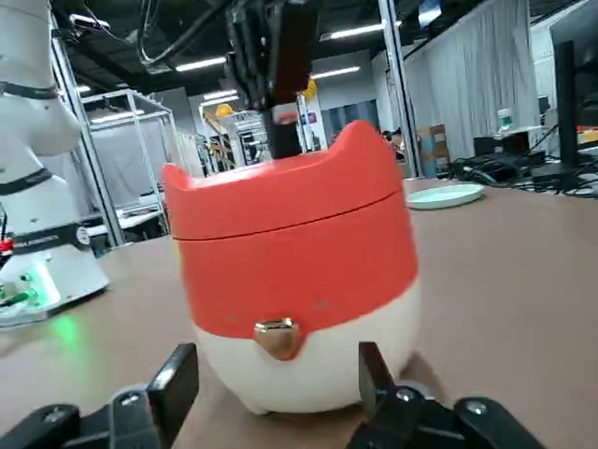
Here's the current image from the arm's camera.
**Question:** Would the small shiny knob at pixel (278, 337) make it through a 0.05m-wide passage? (yes/no)
**Answer:** Yes

**Question:** Looking at this photo, what's the depth of the lid at pixel (308, 187)? (Unit: meters) Number only.
**Answer:** 0.192

